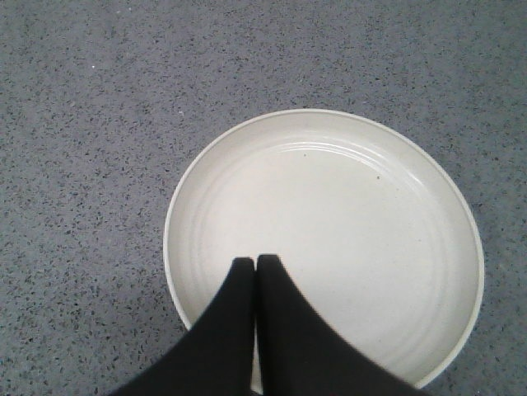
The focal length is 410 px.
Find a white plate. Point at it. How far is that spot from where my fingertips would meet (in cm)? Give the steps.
Where the fingertips would meet: pixel (253, 283), depth ≈ 12.0 cm
White plate: pixel (370, 227), depth ≈ 28.3 cm
Ahead = object depth - fingertip depth = 28.3 - 12.0 = 16.3 cm
Right of the fingertips ≈ 8.1 cm
Down from the fingertips ≈ 0.2 cm
Straight-line distance = sqrt(ahead^2 + right^2 + down^2) = sqrt(16.3^2 + 8.1^2 + 0.2^2) = 18.2 cm
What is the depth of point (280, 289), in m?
0.095
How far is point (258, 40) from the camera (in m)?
0.391
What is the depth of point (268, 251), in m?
0.276
